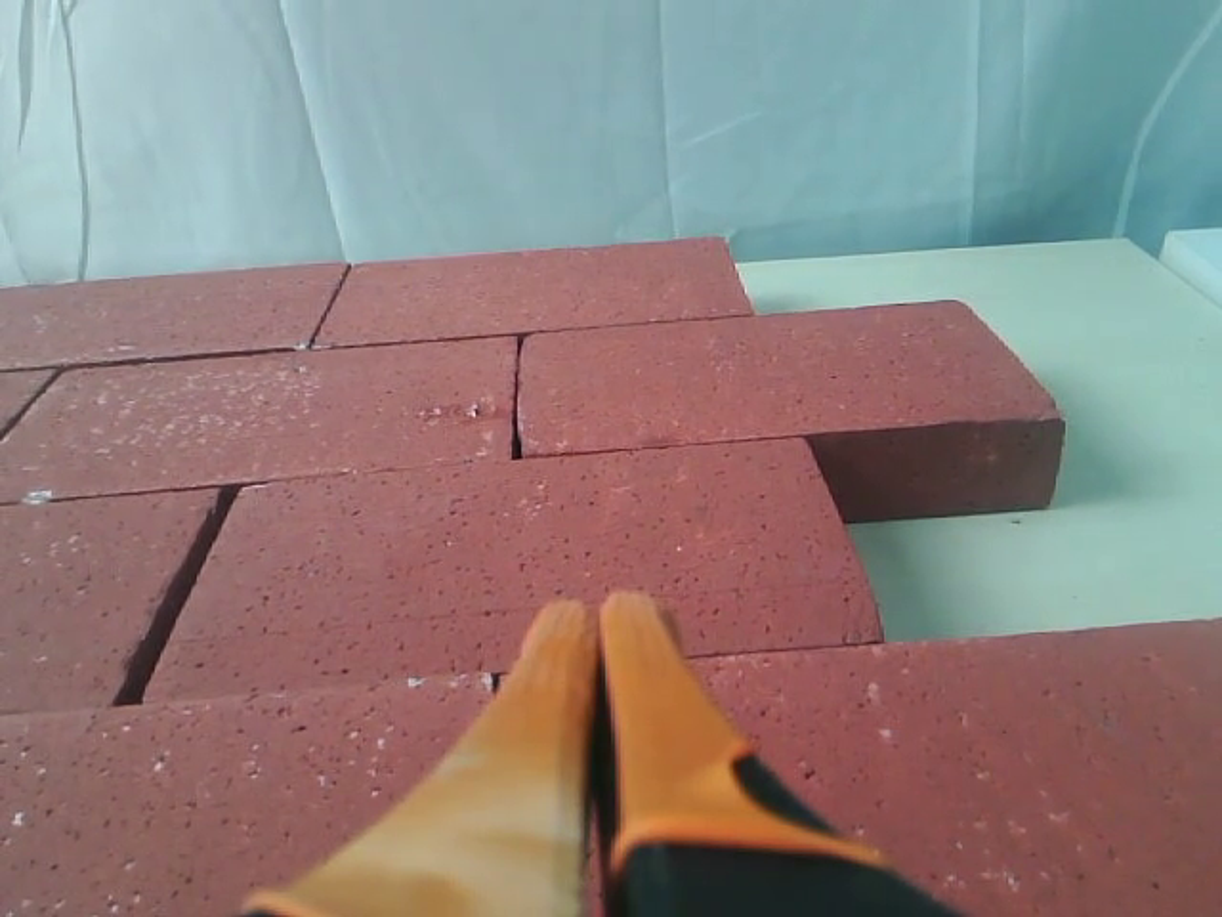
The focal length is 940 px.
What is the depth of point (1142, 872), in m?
0.227
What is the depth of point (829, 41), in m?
0.658
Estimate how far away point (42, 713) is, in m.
0.292
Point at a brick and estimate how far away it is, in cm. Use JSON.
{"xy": [927, 421], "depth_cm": 40.2}
